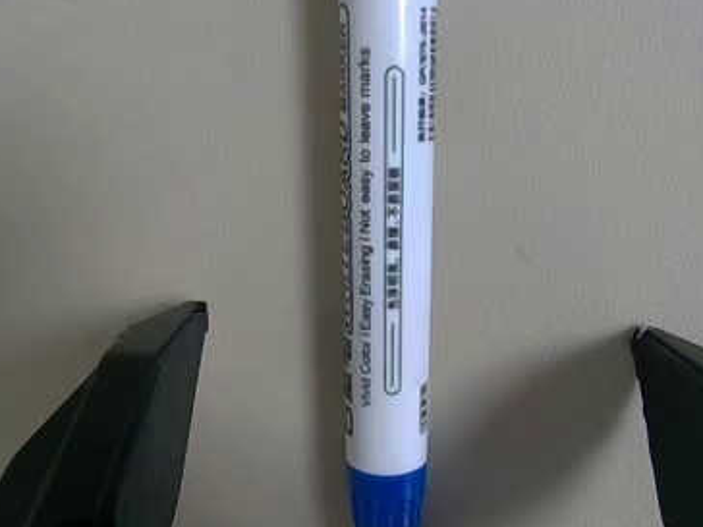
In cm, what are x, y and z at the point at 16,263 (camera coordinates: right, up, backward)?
(-6.3, 0.0, -14.2)

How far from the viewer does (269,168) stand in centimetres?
13.3

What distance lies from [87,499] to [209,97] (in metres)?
0.073

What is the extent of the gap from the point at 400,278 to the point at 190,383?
0.122 ft

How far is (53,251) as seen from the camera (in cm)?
14.1

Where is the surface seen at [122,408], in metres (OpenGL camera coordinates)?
(-0.029, -0.018, -0.095)

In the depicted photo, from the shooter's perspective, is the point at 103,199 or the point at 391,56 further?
the point at 103,199

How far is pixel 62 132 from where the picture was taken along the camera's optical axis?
13.5cm

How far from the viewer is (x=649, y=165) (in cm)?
12.6

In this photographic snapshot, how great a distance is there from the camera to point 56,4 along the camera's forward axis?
129mm

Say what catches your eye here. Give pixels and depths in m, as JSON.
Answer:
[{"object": "marker", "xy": [387, 222], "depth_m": 0.117}]

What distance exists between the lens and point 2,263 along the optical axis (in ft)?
0.467

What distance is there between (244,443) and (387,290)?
0.161 ft

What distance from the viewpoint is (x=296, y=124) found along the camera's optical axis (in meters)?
0.131

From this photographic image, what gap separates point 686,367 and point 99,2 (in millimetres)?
109

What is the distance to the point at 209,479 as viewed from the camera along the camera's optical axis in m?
0.150

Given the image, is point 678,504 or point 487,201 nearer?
point 678,504

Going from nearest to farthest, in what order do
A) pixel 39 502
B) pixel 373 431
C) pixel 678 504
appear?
pixel 39 502
pixel 678 504
pixel 373 431
